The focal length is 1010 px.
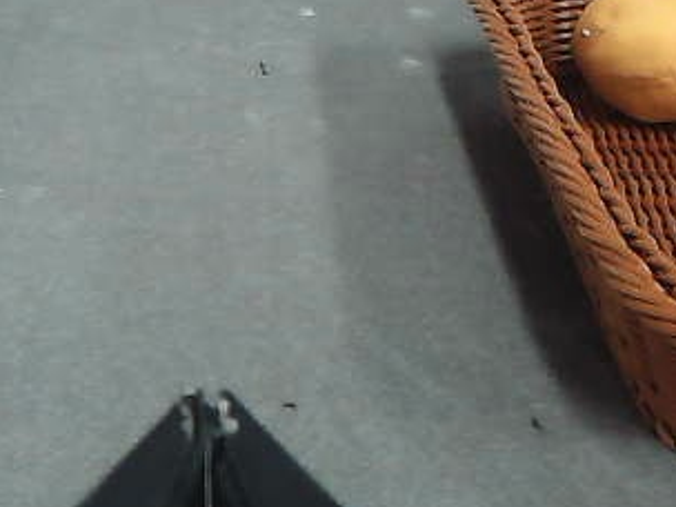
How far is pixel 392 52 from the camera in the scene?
51.5cm

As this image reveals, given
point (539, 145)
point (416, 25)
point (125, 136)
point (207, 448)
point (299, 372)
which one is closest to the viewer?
point (207, 448)

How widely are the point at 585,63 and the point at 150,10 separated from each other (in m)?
0.234

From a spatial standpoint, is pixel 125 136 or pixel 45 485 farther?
pixel 125 136

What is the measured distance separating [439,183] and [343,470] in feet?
0.531

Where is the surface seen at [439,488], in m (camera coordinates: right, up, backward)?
(0.027, -0.063, -0.280)

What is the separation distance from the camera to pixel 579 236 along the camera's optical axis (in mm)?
294

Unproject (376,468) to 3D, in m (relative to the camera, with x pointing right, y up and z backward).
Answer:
(0.010, -0.059, -0.283)

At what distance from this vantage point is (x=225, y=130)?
1.421 feet

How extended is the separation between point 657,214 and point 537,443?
5.04 inches

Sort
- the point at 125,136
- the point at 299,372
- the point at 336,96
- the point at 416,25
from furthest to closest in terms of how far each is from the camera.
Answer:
the point at 416,25
the point at 336,96
the point at 125,136
the point at 299,372

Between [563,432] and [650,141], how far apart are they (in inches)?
6.91

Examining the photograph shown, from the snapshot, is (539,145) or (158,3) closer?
(539,145)

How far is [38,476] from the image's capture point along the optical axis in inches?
10.45

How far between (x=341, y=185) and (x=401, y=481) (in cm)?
15.2

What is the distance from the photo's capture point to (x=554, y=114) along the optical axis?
0.342 metres

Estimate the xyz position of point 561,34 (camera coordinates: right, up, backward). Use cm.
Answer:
(10.3, 10.2, -48.4)

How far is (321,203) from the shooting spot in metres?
0.391

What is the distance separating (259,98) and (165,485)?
372 millimetres

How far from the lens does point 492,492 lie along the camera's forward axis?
0.923 feet

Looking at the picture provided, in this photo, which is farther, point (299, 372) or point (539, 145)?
point (539, 145)

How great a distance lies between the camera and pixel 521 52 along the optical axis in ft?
1.263

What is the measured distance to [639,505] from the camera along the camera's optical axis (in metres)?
0.284
